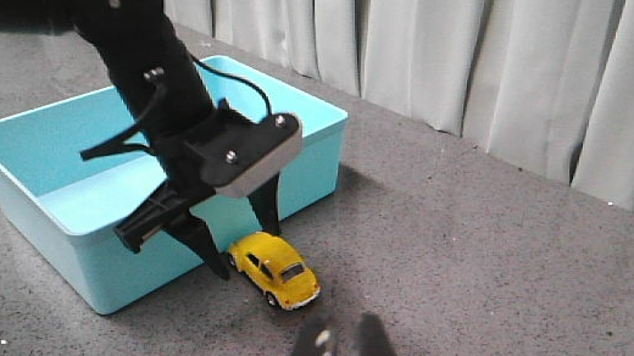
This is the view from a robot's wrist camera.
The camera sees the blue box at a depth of 67 centimeters.
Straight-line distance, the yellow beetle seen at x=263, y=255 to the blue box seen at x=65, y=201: 27 centimeters.
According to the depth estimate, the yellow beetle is 55 centimeters from the camera.
